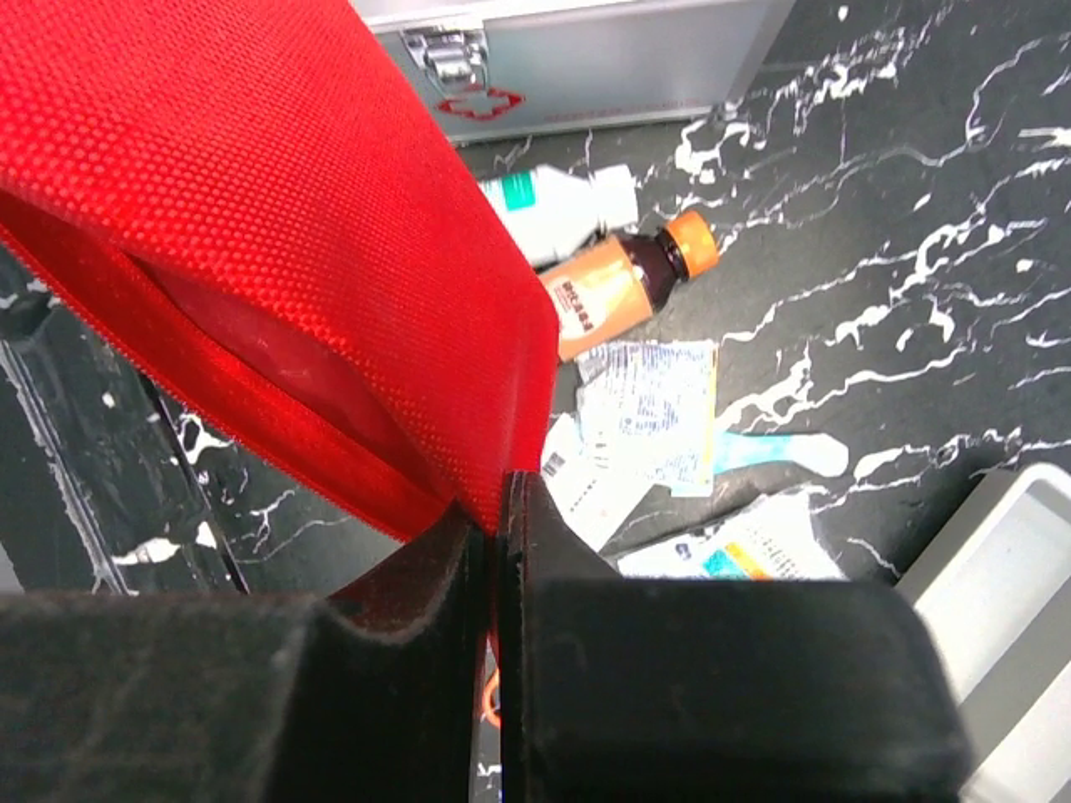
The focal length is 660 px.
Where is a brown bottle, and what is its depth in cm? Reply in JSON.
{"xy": [620, 283], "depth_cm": 29.7}
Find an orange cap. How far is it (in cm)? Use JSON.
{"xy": [690, 230], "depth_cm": 30.2}
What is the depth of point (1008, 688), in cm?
31.9
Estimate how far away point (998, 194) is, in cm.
32.4
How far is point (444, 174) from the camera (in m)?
0.14
